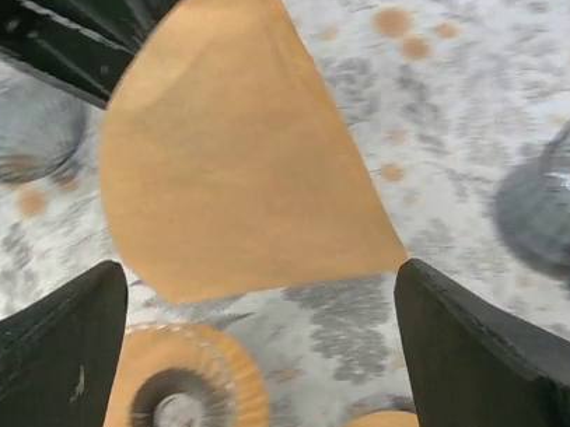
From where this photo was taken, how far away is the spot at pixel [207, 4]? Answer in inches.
6.6 in
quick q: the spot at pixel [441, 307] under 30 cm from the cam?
yes
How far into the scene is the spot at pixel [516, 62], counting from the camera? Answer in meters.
0.598 m
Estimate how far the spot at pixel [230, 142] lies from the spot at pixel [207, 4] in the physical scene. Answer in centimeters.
4.2 cm
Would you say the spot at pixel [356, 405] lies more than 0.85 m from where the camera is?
no
